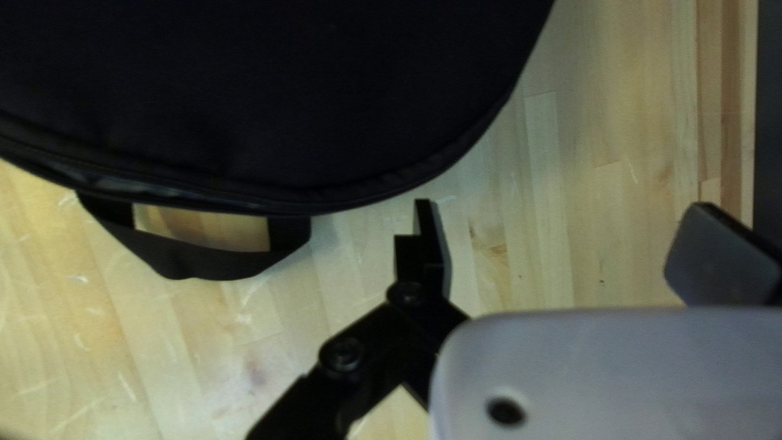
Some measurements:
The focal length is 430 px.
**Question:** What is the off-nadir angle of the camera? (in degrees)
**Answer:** about 23°

